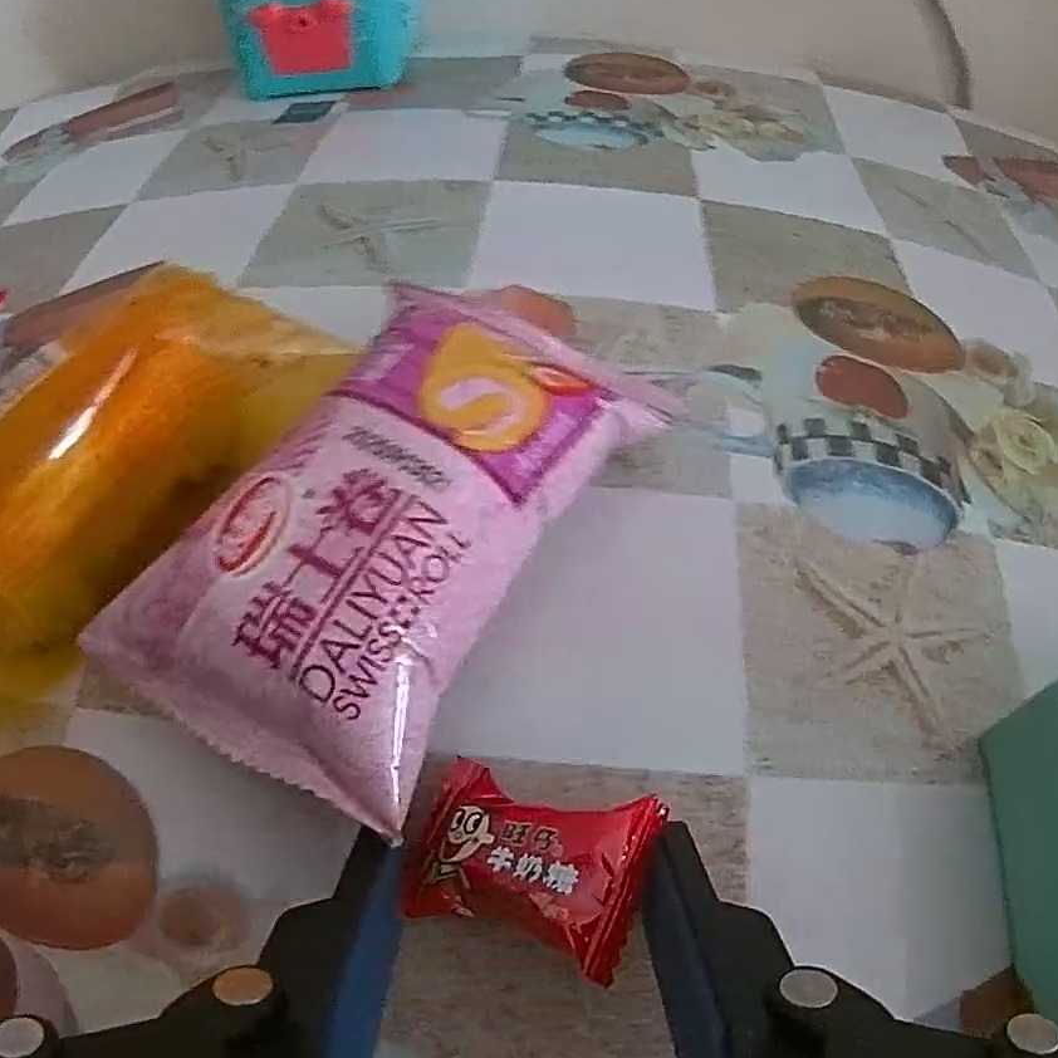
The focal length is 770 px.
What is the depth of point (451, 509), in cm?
11.9
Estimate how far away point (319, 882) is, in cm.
12.8
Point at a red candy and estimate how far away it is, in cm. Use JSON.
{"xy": [561, 872], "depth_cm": 11.2}
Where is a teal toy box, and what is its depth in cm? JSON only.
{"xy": [295, 38], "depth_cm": 23.3}
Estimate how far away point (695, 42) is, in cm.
28.2
